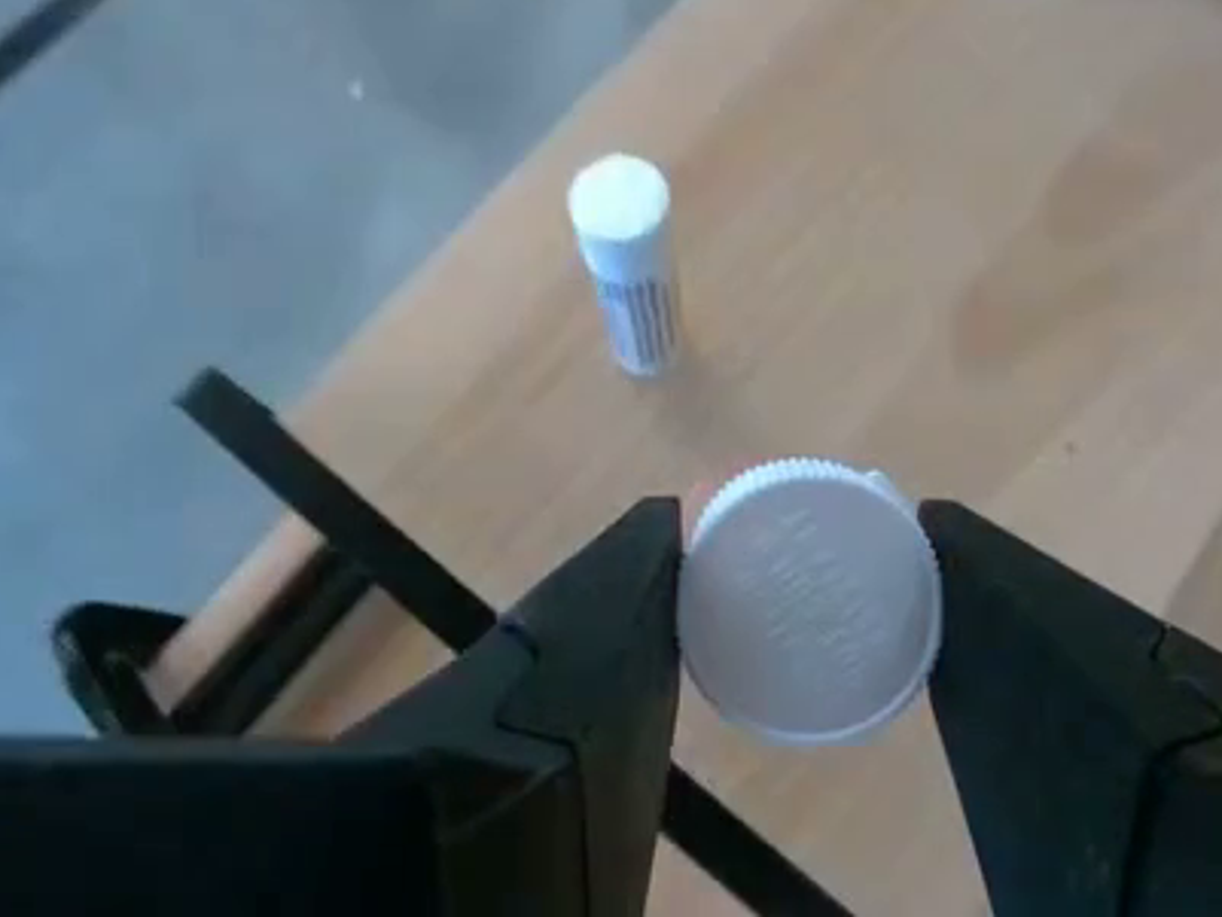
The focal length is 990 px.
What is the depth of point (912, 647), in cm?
9.3
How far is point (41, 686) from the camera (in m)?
1.18
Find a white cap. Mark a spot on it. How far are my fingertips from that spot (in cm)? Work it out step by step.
Where the fingertips would meet: at (817, 549), depth ≈ 11.0 cm
White cap: at (812, 586), depth ≈ 9.2 cm
Forward = object depth - fingertip depth = 9.2 - 11.0 = -1.8 cm
Right of the fingertips ≈ -0.2 cm
Down from the fingertips ≈ 0.1 cm
Straight-line distance = √(forward² + right² + down²) = √((-1.8)² + (-0.2)² + 0.1²) = 1.8 cm
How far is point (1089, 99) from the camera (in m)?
0.26
